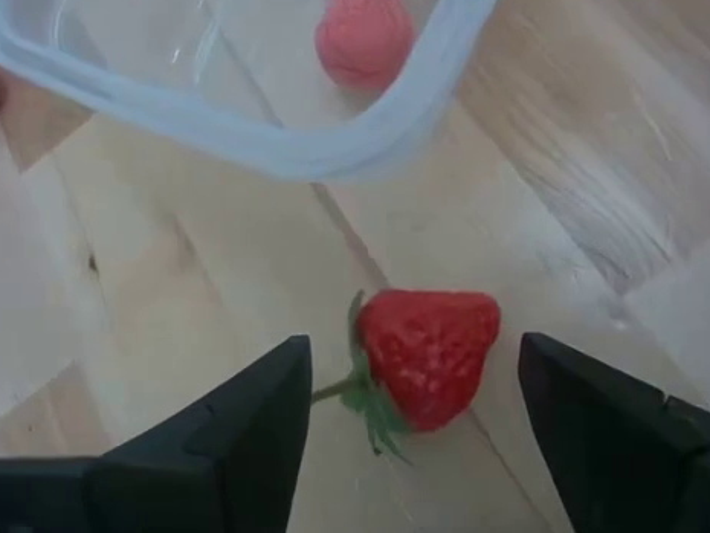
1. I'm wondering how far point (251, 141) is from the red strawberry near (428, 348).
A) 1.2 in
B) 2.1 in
B)
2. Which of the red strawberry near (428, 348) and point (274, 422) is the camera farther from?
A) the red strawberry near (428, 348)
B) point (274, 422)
A)
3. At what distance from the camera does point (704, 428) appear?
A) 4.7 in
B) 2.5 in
B)
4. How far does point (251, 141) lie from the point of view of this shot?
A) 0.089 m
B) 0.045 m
A)
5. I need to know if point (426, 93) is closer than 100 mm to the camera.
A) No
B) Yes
B)
